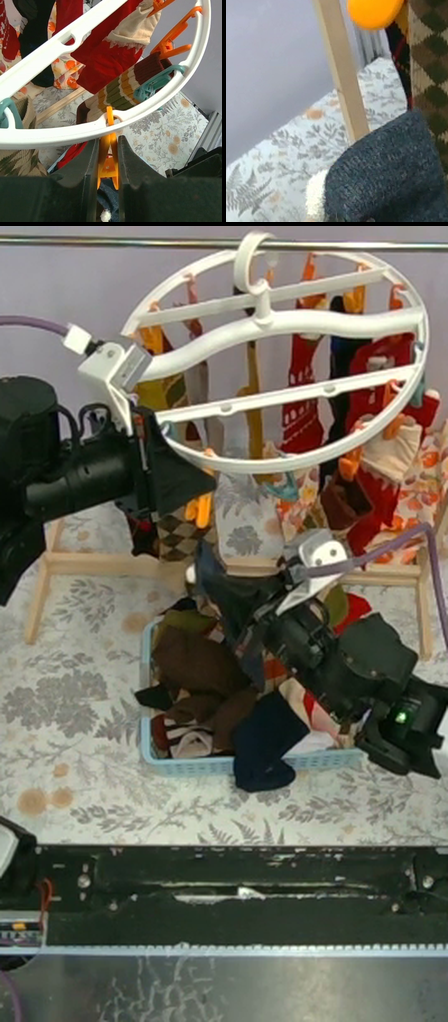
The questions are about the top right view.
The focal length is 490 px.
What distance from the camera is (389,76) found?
2.760 feet

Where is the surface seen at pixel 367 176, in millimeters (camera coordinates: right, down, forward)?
(9, 20, 143)

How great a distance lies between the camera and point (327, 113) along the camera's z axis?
2.591 feet

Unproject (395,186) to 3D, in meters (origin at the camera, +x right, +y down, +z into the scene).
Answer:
(0.018, 0.023, 0.145)

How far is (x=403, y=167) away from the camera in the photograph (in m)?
0.148

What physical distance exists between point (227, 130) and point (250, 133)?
0.042 m

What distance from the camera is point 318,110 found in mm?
806

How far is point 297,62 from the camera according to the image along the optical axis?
0.832 metres

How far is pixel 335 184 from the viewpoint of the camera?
0.144 metres

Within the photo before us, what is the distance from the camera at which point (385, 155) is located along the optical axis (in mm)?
148

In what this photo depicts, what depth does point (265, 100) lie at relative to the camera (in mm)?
810

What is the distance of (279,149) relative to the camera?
73.7 cm

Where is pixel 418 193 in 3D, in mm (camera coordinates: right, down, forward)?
(26, 26, 151)
